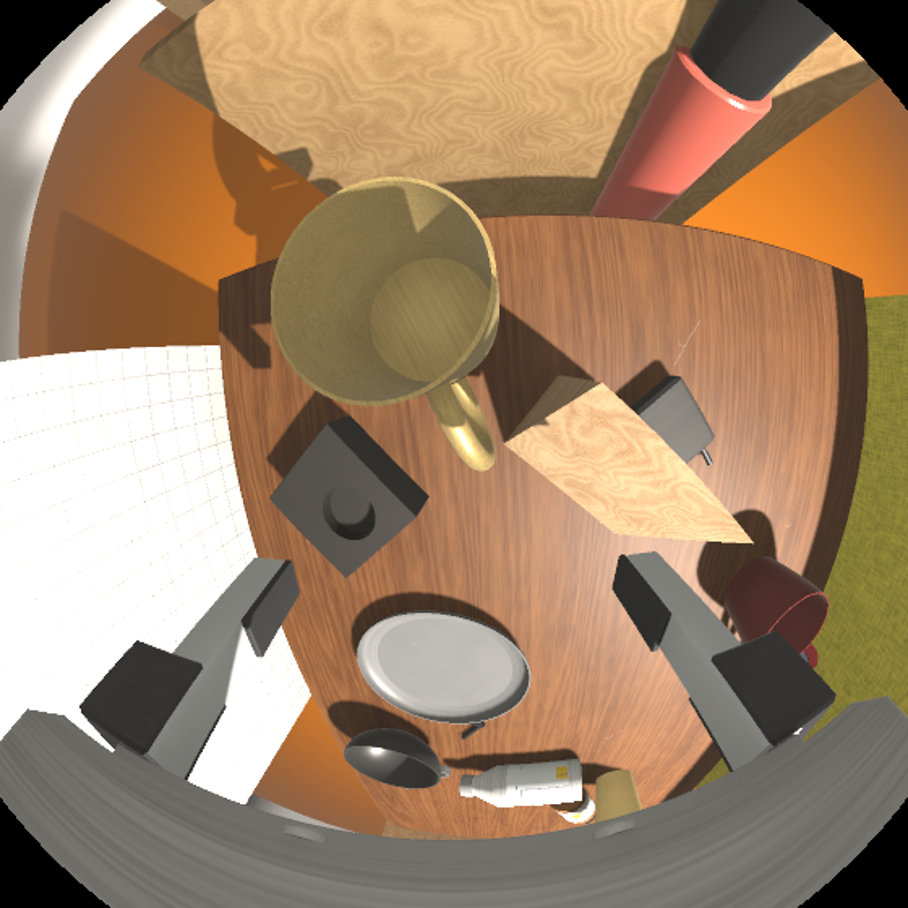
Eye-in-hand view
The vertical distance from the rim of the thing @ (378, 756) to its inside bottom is 40 mm.
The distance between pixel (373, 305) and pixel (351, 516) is 133 mm.
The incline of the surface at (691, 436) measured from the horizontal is 0 degrees.
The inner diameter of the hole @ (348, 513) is 36 mm.
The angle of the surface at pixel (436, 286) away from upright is 90 degrees.
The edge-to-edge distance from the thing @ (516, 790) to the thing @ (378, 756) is 30 mm.
